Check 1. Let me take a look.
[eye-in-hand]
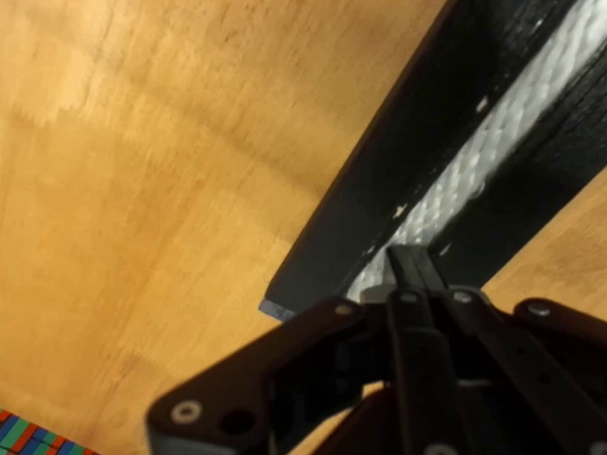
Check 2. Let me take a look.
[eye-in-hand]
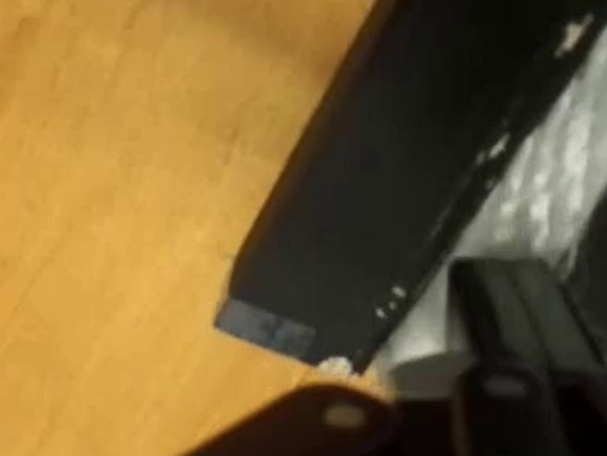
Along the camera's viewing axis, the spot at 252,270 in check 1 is 26.1 centimeters out.
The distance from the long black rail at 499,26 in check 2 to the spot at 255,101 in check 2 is 8.5 centimeters.
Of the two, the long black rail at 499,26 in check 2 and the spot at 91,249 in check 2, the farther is the spot at 91,249 in check 2.
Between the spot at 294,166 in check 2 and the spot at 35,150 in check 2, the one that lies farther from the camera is the spot at 35,150 in check 2.
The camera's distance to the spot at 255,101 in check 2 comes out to 23.1 centimeters.
